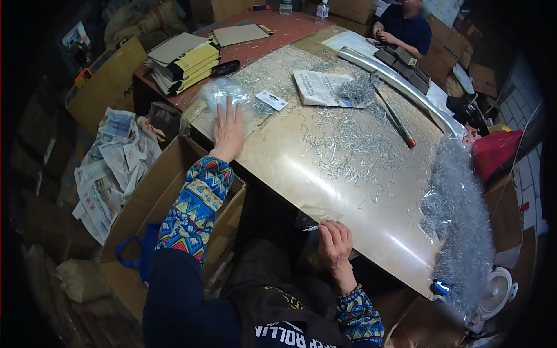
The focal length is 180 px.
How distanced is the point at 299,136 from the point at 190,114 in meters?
0.347

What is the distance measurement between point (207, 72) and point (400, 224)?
827 millimetres

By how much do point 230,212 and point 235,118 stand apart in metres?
0.254

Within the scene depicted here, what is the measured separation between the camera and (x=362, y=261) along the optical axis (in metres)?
0.391

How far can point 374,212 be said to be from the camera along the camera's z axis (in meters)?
0.422

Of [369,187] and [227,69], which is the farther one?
[227,69]

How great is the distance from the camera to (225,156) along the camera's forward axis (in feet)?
1.254

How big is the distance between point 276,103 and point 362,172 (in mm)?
328

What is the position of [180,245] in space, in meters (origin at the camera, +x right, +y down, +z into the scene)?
(-0.162, 0.109, 0.241)

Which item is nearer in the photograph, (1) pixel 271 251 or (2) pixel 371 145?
(2) pixel 371 145

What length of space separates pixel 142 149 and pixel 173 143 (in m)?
0.298

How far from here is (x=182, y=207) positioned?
0.978 feet

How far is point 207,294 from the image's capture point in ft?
2.453

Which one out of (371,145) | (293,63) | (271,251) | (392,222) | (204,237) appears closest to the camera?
(204,237)

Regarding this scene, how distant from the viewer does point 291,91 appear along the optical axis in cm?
55.8

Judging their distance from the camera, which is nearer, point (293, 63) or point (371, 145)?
point (371, 145)

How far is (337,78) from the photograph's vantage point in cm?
59.4

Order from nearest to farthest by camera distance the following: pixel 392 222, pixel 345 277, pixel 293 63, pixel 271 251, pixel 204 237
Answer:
pixel 204 237 → pixel 345 277 → pixel 392 222 → pixel 271 251 → pixel 293 63

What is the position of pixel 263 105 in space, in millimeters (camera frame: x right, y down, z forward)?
(-53, -223, 514)

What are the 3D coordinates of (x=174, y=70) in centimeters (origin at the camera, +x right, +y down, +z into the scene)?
(-40.6, -41.4, 50.0)

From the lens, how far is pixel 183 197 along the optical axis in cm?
31.2

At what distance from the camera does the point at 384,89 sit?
60.4 centimetres

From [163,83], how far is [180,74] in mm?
99
